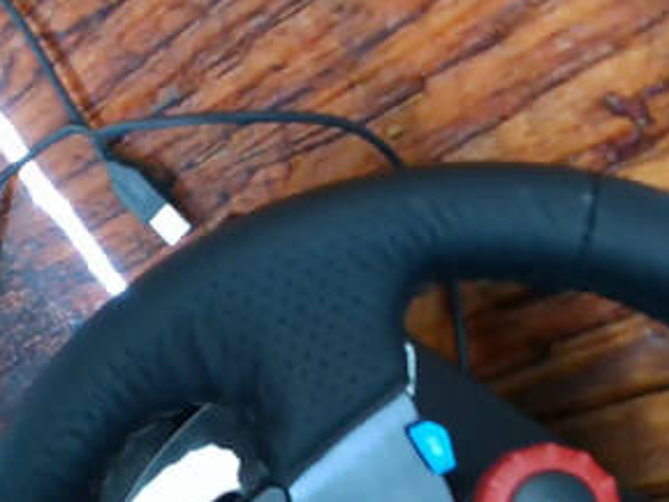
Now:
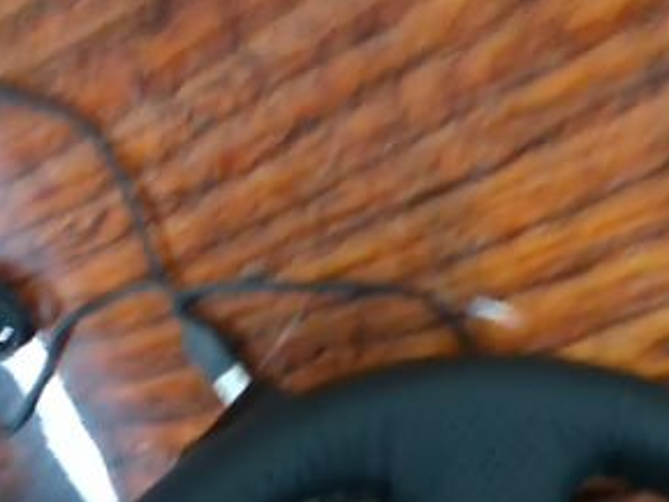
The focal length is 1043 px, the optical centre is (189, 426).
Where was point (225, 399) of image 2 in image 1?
[168, 240]
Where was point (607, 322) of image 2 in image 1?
[539, 90]
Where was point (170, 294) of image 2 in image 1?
[91, 137]
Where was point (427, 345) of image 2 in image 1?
[352, 152]
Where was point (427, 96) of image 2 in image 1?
out of view
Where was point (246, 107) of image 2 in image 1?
out of view
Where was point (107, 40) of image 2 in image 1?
out of view
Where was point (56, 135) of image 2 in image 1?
out of view
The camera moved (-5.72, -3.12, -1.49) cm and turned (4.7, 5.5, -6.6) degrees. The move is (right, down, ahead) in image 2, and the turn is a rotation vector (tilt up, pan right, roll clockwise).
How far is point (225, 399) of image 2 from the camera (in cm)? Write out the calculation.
Same point in image 1: (168, 240)
Lens distortion: small
Corrected for the turn = (168, 240) rotated by (-4.7, -5.5, 6.6) degrees = (85, 319)
Disparity in x = 85 - 225 = -140 px
Pixels from centre = 85 - 189 = -104 px
Depth = (focal length × move right - pixels from centre × move ahead) / disparity = (1043 × (-5.72) - (-104) × (-1.49)) / (-140) = (-5965.96 - 154.96) / (-140) = -6120.92 / (-140) = 43.7 cm
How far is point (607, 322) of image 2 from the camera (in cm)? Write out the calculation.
Same point in image 1: (539, 90)
Lens distortion: small
Corrected for the turn = (539, 90) rotated by (-4.7, -5.5, 6.6) degrees = (454, 224)
Disparity in x = 454 - 607 = -153 px
Pixels from centre = 454 - 189 = 265 px
Depth = (focal length × move right - pixels from centre × move ahead) / disparity = (1043 × (-5.72) - 265 × (-1.49)) / (-153) = (-5965.96 - (-394.85)) / (-153) = -5571.11 / (-153) = 36.4 cm
